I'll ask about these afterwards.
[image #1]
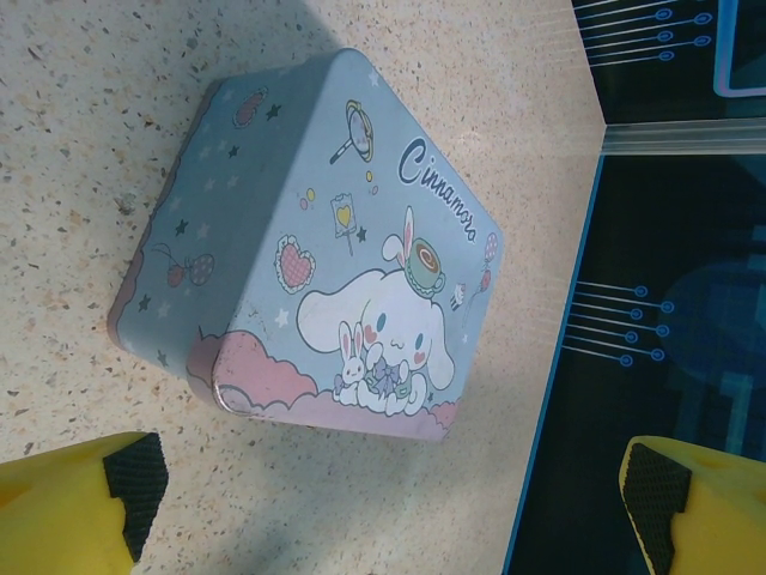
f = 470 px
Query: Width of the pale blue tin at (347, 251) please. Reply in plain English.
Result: Looks like 12.8 centimetres.
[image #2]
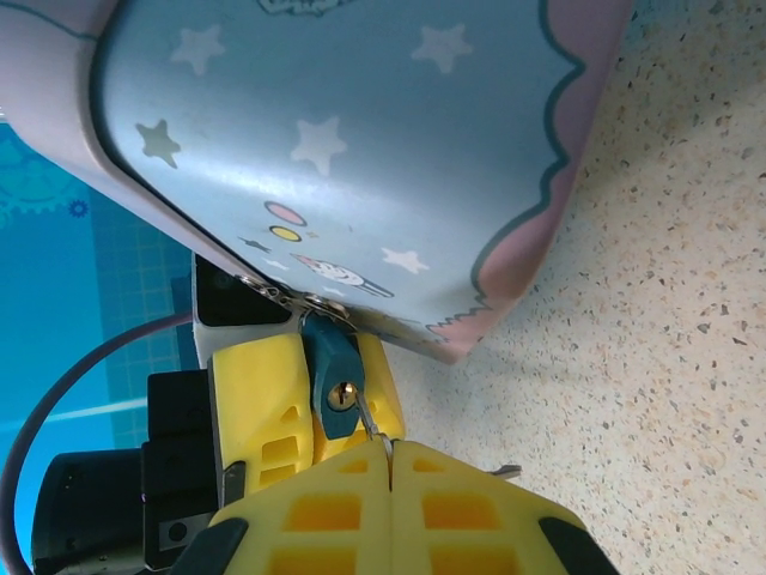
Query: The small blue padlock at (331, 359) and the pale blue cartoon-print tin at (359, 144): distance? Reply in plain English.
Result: roughly 6.5 centimetres
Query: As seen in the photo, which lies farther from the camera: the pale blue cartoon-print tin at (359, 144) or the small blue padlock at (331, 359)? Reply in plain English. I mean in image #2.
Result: I think the small blue padlock.
